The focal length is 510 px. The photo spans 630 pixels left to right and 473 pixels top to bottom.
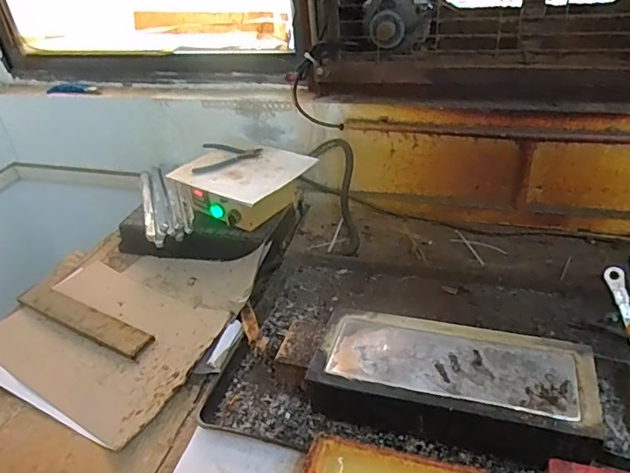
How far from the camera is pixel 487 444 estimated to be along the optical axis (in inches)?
24.72

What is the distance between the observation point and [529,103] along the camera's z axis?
94.1 centimetres

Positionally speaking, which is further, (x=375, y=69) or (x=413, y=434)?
(x=375, y=69)

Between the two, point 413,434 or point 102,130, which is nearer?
point 413,434

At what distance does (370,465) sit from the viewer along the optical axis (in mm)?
569

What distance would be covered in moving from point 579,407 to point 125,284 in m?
0.817

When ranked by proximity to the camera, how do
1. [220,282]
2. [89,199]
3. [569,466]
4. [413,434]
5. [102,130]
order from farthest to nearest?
1. [89,199]
2. [102,130]
3. [220,282]
4. [413,434]
5. [569,466]

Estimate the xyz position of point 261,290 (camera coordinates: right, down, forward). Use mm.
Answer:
(-98, 98, 935)

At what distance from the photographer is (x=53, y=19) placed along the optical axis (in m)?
1.352

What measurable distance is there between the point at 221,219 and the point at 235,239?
5.7 cm

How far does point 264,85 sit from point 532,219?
2.140ft

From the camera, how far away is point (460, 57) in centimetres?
94.5

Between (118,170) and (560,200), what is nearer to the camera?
(560,200)

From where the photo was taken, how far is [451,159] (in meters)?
1.055

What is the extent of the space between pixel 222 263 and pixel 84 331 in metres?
0.276

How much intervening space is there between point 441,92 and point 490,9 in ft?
0.534

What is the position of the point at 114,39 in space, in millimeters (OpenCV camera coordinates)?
(-528, -517, 1344)

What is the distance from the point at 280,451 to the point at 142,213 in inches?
24.72

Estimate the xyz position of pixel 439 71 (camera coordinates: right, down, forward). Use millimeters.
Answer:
(236, -312, 969)

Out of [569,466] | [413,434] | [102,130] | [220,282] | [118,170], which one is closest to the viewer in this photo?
[569,466]

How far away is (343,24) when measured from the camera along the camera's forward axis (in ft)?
3.623

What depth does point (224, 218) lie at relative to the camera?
1025 mm

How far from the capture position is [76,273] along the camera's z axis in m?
1.034
